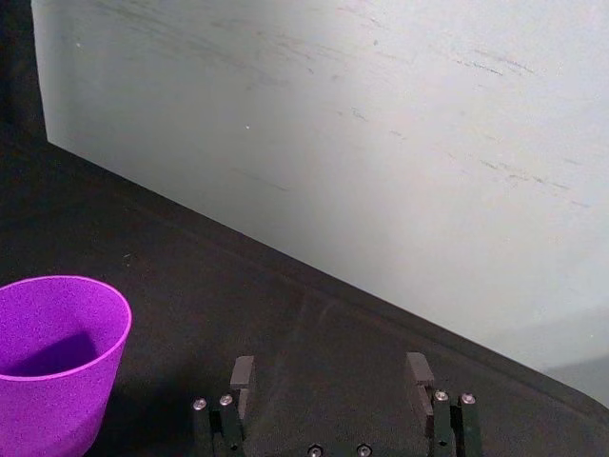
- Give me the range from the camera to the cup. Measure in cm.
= 21.2
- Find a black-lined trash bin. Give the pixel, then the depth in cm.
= black-lined trash bin not found
